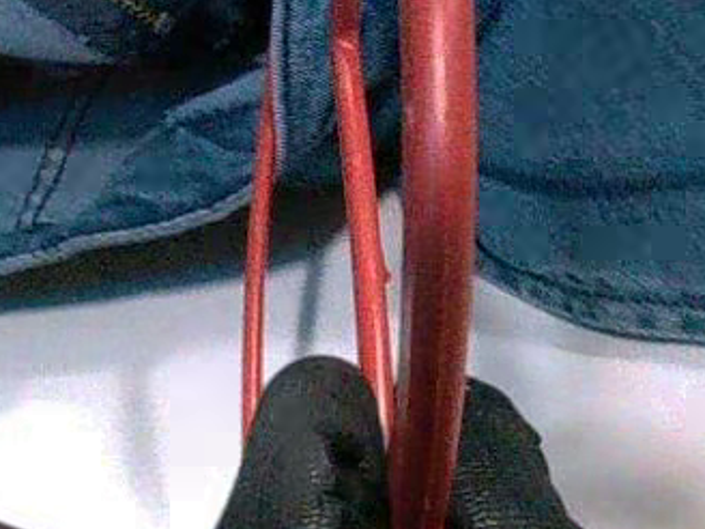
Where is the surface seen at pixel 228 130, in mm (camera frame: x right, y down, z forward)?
(-30, -32, 213)

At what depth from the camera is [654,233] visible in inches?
7.33

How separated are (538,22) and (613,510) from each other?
0.351 feet

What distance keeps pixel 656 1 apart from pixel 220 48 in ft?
0.390

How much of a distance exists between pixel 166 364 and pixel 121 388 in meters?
0.013

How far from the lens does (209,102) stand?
0.707ft

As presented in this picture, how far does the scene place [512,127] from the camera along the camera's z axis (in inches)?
7.98

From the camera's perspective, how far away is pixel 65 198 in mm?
265

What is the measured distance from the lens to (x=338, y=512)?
0.204 feet

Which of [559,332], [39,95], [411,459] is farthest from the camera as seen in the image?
[39,95]

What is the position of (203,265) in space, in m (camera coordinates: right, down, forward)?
(-0.042, 0.001, 0.246)

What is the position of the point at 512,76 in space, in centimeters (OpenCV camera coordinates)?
(3.6, -4.2, 20.2)

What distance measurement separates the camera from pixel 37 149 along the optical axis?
0.273 m

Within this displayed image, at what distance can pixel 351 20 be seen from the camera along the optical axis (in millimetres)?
156

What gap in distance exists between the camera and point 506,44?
20.3 centimetres

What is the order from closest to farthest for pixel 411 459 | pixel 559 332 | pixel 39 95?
pixel 411 459 → pixel 559 332 → pixel 39 95

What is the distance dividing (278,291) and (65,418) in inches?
2.54

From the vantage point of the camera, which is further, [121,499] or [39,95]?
[39,95]

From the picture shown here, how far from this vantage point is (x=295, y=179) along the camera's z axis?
0.205 metres

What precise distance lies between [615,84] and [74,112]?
0.166 metres

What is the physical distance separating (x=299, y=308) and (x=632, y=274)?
0.266ft

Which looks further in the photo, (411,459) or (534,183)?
(534,183)
